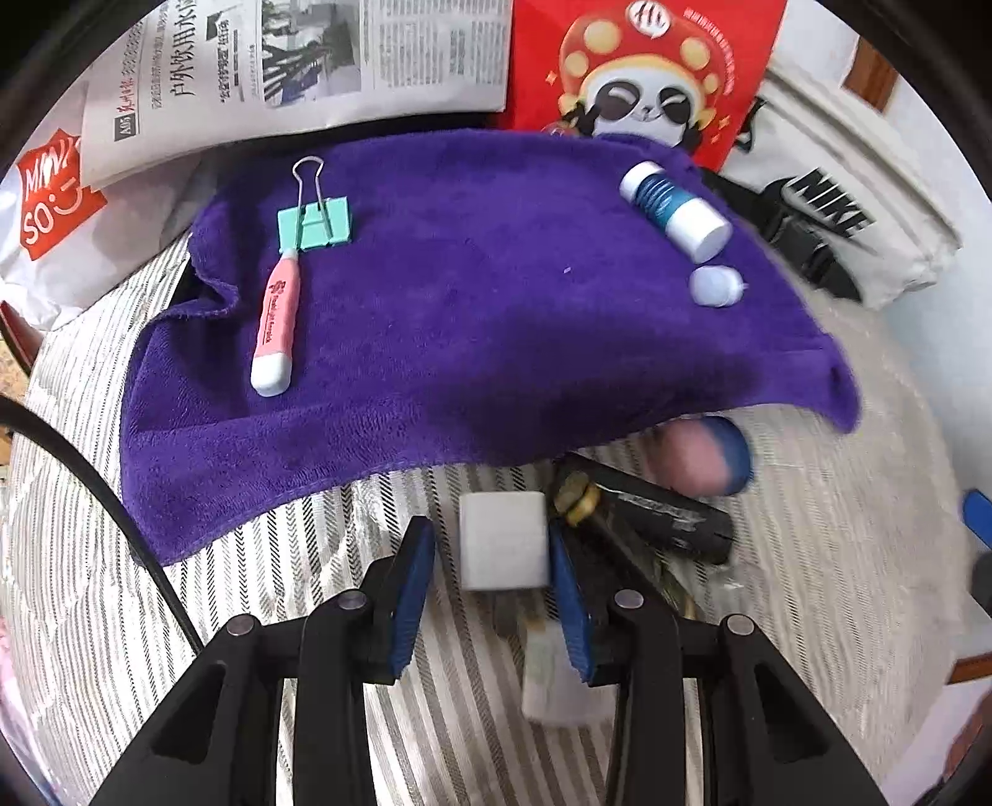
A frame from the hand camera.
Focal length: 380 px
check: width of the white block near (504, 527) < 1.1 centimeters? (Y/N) N
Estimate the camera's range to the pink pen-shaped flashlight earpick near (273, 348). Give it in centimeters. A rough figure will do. 14 centimeters
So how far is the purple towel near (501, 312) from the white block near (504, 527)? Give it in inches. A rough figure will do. 4 inches
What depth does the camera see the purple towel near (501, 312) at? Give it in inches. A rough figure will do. 7 inches
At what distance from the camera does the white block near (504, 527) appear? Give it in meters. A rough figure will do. 0.10 meters
